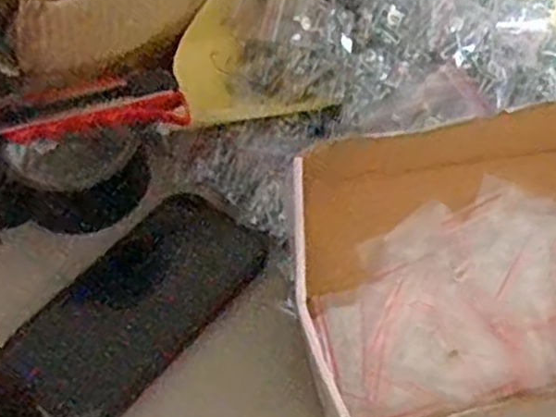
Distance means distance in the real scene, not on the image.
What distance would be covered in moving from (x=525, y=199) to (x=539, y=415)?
0.458ft

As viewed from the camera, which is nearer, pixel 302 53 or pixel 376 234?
pixel 376 234

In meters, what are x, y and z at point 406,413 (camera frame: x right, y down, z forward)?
(0.074, 0.117, 0.391)

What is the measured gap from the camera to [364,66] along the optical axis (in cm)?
46.9

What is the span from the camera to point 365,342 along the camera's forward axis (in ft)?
1.320

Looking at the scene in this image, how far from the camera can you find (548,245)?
17.27 inches

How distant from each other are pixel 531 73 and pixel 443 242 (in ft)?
0.507

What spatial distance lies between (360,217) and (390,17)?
146 mm

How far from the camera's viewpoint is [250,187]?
0.493 m

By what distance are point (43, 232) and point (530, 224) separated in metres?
0.326

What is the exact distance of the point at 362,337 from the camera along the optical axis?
0.404 metres

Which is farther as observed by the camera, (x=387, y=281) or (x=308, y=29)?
(x=308, y=29)

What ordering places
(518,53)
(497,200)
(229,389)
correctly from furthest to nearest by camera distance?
1. (518,53)
2. (497,200)
3. (229,389)

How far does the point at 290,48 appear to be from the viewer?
1.617ft

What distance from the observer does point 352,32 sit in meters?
0.484

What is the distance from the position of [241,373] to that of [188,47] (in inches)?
9.81

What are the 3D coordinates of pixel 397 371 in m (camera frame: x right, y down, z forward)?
(0.069, 0.094, 0.397)

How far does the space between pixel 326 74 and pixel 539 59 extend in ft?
0.523

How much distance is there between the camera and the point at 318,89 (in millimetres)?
483

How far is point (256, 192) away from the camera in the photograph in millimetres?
478

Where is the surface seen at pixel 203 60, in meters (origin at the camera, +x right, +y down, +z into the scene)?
(-0.055, -0.111, 0.536)

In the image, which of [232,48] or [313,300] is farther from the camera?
[232,48]

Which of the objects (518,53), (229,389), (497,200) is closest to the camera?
(229,389)
